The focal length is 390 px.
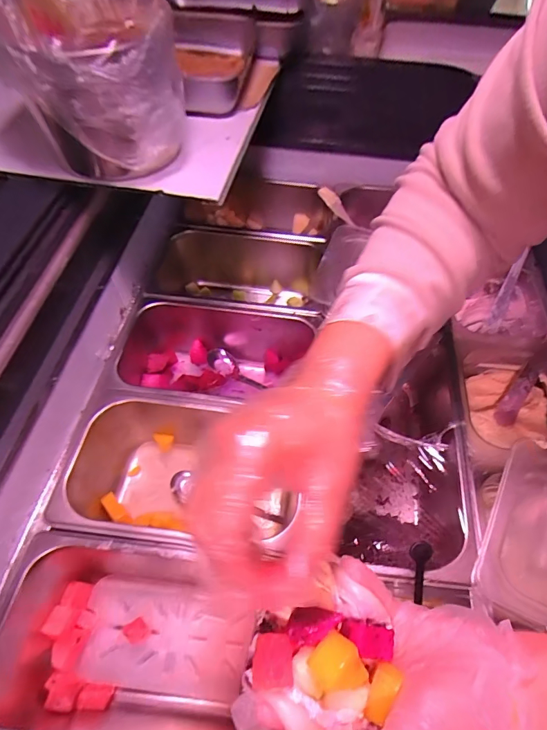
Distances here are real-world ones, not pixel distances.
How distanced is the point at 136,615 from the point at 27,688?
0.348 ft

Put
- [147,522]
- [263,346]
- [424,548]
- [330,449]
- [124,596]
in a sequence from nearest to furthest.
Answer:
[330,449]
[424,548]
[124,596]
[147,522]
[263,346]

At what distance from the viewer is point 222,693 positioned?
1.147ft

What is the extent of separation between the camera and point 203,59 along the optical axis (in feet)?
1.971

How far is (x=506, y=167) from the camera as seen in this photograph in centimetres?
25.6

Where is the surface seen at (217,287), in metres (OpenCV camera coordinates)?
(-0.094, -0.125, 0.707)

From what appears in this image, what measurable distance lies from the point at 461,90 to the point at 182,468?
2.596ft

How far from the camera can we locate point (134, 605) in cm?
40.2

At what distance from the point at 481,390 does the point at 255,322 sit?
0.335 m

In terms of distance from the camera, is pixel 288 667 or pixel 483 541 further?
pixel 483 541

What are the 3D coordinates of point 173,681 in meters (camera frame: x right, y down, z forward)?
(-0.100, 0.321, 0.360)

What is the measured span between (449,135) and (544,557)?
39.2 centimetres

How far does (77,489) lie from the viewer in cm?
40.1

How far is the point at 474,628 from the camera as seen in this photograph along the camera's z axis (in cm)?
22.2

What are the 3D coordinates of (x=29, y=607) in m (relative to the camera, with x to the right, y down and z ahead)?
(-0.234, 0.236, 0.362)

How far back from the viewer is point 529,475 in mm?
398

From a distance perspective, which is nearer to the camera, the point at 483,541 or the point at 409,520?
the point at 483,541

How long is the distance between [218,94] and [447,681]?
0.600 m

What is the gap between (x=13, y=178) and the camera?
1.444ft

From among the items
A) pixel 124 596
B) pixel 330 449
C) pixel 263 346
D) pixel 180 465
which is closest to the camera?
pixel 330 449

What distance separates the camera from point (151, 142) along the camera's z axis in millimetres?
403

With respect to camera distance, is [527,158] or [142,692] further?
[142,692]

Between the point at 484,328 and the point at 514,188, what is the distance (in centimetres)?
43.4
